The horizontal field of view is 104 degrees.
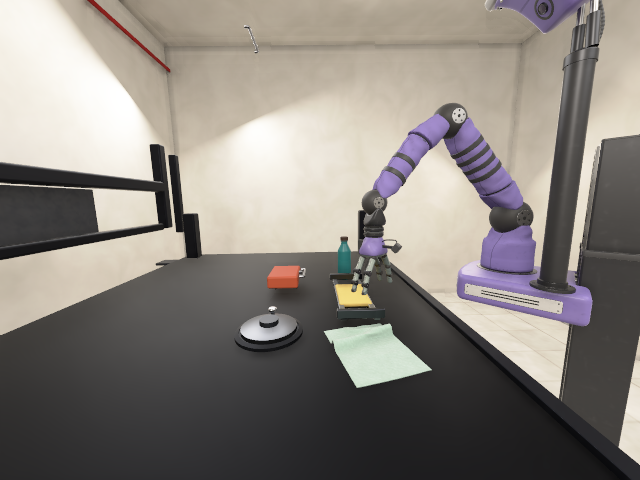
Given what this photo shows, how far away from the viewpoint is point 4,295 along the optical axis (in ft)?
4.025

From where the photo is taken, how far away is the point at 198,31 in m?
2.360

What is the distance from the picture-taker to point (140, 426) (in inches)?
14.85

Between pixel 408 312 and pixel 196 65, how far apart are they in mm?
3150

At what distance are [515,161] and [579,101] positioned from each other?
2.715m

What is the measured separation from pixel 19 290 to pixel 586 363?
7.667 ft

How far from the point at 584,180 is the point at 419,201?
1302 millimetres

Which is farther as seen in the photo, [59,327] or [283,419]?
[59,327]

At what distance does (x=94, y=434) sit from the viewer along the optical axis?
0.365 meters

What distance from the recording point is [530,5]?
59.9 centimetres

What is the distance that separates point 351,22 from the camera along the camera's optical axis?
2.277m

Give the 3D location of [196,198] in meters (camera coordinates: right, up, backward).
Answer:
(-1.378, 0.463, -2.812)

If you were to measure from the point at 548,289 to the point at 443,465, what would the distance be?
0.544 meters

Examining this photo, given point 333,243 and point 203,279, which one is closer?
point 203,279

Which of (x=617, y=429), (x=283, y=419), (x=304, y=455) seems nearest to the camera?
(x=304, y=455)

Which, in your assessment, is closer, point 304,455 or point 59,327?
point 304,455

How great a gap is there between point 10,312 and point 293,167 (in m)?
2.285

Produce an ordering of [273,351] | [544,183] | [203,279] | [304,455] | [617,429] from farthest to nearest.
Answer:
[544,183]
[203,279]
[617,429]
[273,351]
[304,455]

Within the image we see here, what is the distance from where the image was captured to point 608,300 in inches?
25.06

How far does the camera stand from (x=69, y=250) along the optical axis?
1.553m

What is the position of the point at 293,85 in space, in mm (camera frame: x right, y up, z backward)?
(-279, 1626, -2651)

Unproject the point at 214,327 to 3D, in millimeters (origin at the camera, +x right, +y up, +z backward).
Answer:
(-282, -234, -673)

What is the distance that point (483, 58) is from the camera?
264.1 centimetres
